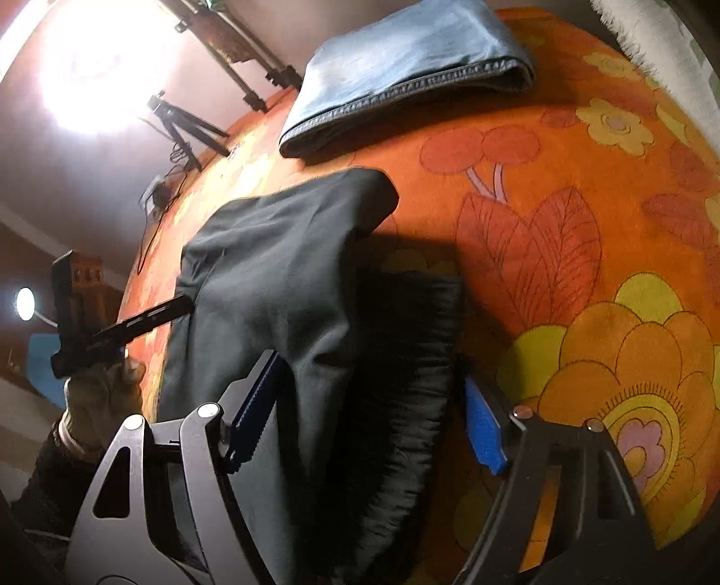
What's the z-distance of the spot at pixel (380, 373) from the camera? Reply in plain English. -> Looks like 4.3 inches.
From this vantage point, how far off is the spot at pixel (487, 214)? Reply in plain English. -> I'd say 5.6 inches.
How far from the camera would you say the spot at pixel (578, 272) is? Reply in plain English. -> I'd estimate 4.1 inches.
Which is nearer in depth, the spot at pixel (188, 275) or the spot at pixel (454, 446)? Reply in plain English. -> I'd say the spot at pixel (454, 446).
